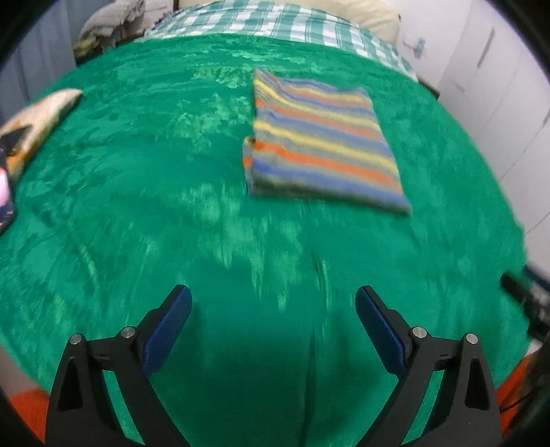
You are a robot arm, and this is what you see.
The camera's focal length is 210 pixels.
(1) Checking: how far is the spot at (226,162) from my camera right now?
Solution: About 19.2cm.
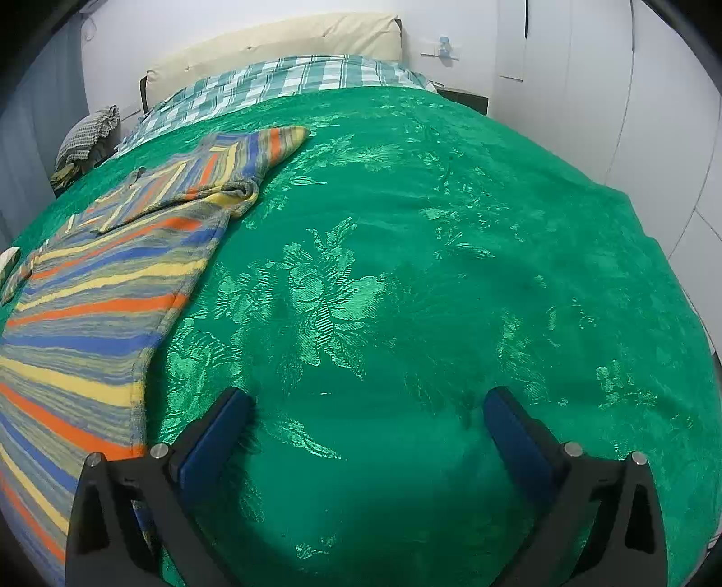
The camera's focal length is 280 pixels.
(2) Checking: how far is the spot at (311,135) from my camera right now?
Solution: About 29.2cm.
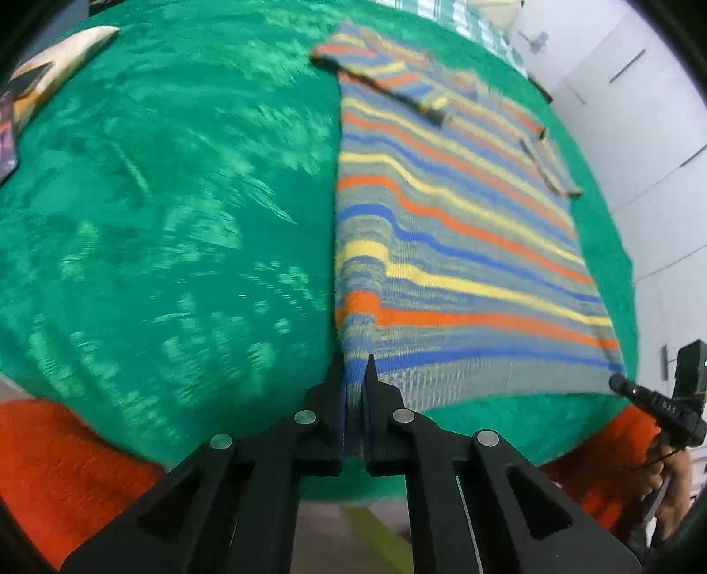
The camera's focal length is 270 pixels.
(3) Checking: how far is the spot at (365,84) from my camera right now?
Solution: About 22.8cm.
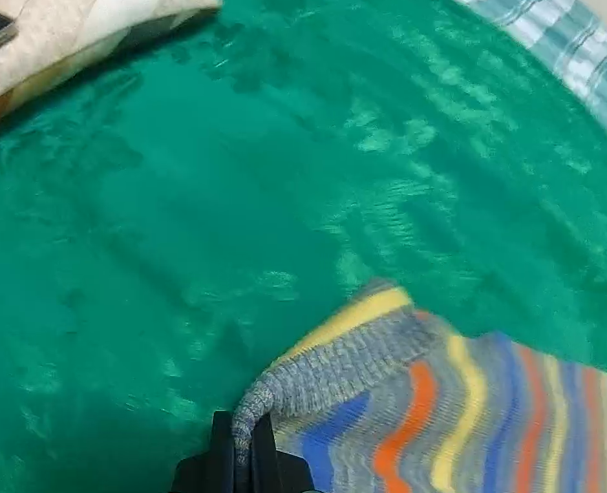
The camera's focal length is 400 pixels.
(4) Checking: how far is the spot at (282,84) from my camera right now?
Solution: About 22.8cm.
